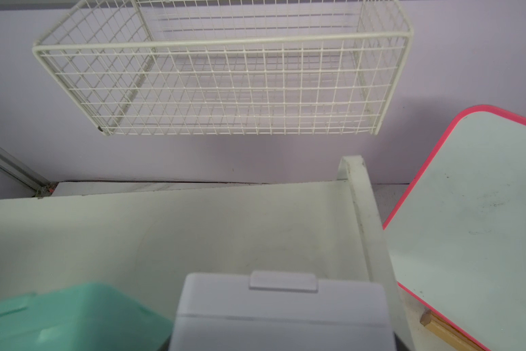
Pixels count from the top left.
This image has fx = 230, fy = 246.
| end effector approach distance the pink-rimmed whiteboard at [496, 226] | 158 mm |
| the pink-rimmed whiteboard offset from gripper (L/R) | right by 252 mm |
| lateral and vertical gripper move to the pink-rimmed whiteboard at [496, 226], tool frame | right by 252 mm; down by 67 mm |
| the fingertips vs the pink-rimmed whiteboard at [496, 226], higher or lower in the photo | lower |
